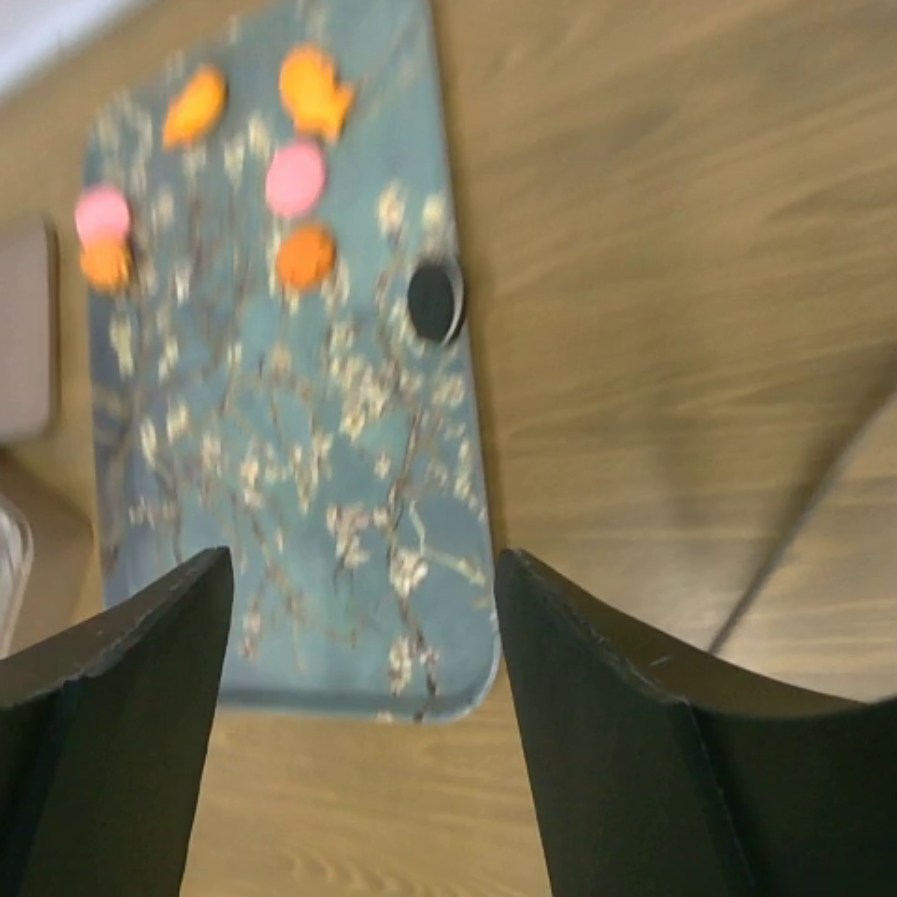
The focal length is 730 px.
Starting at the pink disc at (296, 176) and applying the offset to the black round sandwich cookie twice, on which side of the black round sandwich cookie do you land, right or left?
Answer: Right.
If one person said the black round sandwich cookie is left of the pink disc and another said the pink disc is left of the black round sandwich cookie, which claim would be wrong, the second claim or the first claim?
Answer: The first claim.
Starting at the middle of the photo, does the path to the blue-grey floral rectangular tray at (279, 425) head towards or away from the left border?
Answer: Towards.
